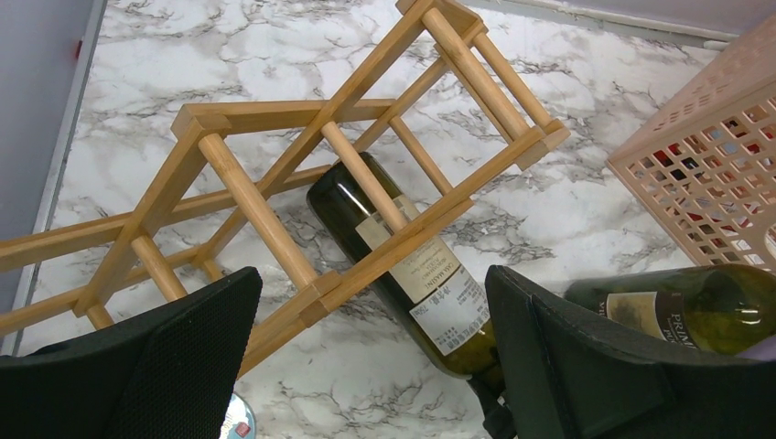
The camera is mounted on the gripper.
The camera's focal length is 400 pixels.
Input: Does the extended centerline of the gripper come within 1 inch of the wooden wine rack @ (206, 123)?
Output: No.
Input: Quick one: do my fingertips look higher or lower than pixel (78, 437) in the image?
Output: Higher.
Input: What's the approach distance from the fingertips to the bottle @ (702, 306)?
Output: Around 2.1 inches.
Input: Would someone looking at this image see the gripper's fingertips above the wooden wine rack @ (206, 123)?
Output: No.
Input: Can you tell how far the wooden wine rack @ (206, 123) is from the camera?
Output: Around 7.9 inches.
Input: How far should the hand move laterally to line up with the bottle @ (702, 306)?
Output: 9.2 inches to the right.
